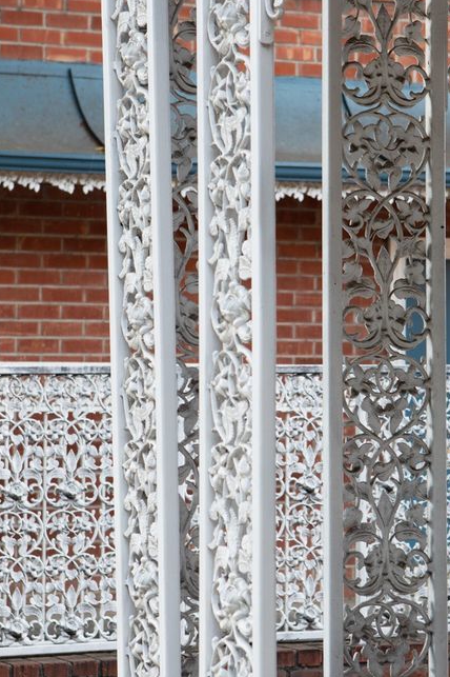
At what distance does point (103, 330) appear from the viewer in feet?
37.8

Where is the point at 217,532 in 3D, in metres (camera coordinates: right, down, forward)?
(-0.02, 0.42, 3.88)

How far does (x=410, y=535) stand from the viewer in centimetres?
486

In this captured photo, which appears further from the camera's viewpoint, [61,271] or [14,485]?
[61,271]

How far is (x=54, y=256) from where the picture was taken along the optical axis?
37.4 ft

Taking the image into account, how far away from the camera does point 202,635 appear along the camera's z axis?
3859 mm

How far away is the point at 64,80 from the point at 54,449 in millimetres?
4371

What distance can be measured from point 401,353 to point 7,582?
311 cm

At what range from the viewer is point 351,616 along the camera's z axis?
15.8 ft

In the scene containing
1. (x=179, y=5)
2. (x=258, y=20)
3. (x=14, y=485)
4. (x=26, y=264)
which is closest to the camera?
(x=258, y=20)

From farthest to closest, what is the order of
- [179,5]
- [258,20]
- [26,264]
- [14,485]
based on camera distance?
1. [26,264]
2. [14,485]
3. [179,5]
4. [258,20]

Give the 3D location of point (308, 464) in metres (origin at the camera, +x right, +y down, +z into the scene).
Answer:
(0.38, 0.57, 8.05)

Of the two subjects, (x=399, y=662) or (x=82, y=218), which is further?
(x=82, y=218)

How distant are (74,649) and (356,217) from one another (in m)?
3.34

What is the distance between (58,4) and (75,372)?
15.3ft

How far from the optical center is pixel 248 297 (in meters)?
3.85

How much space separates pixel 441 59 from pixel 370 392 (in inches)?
37.1

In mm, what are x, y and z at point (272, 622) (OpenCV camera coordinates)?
(99, 588, 3705)

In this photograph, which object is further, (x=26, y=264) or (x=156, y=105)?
(x=26, y=264)

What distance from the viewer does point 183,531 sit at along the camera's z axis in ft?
13.9

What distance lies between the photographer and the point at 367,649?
483 cm

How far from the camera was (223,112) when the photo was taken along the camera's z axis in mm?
3875

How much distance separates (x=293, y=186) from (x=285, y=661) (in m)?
3.90
